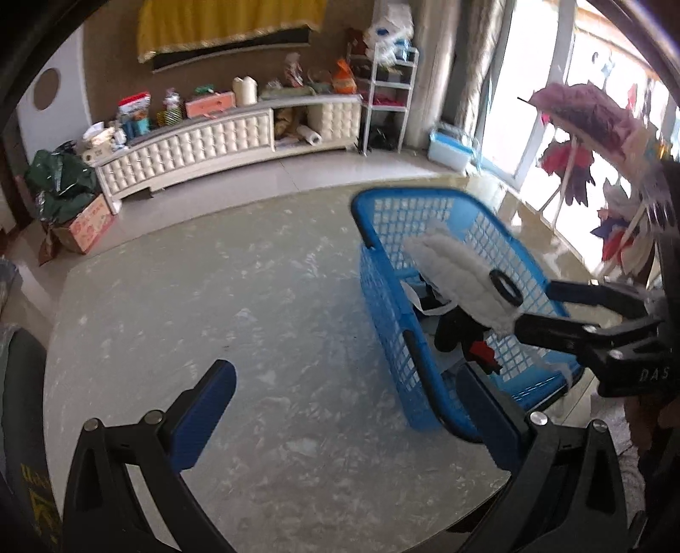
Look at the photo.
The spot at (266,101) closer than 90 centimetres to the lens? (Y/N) N
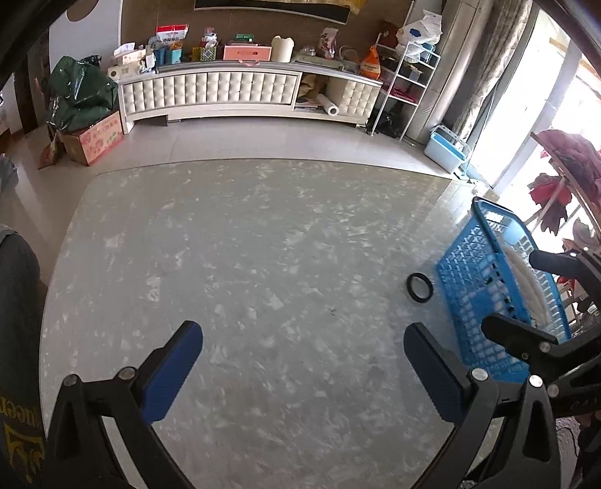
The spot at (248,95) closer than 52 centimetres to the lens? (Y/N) N
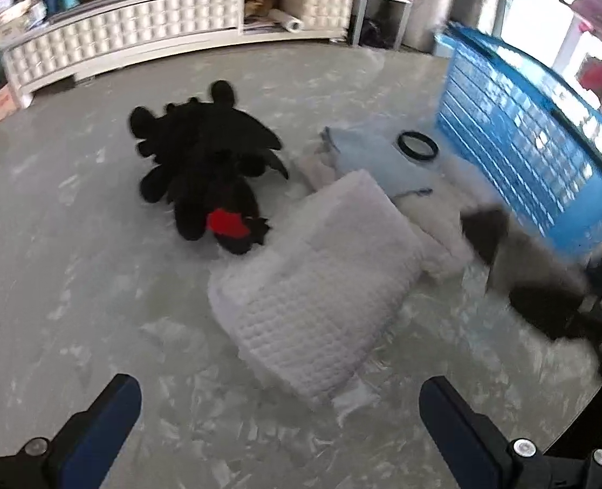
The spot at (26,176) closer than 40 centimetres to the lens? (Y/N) Y
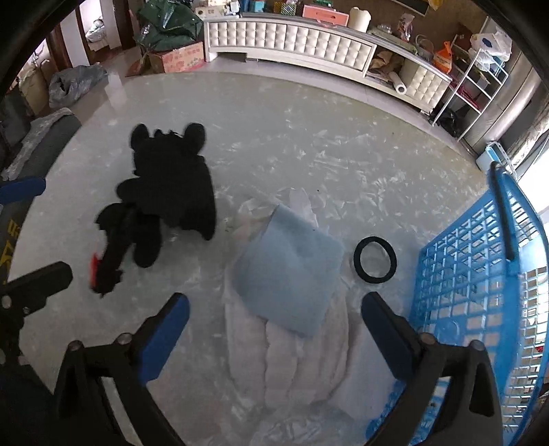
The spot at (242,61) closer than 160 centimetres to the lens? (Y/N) Y
